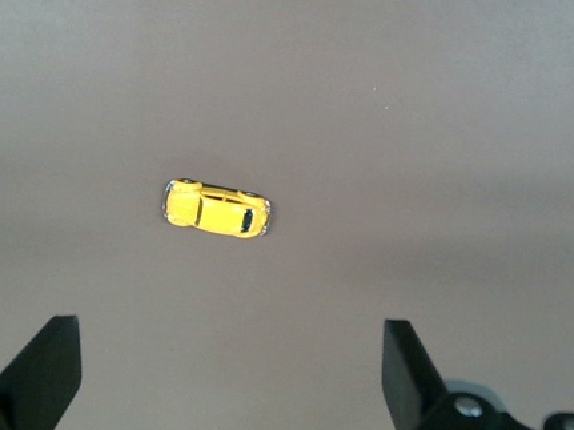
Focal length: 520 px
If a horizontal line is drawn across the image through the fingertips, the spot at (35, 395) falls below it.
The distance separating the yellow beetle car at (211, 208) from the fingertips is 36.1 cm.
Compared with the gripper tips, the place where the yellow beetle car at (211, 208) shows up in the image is higher.
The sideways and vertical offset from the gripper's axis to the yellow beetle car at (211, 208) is 4.5 cm to the left and 4.7 cm down.
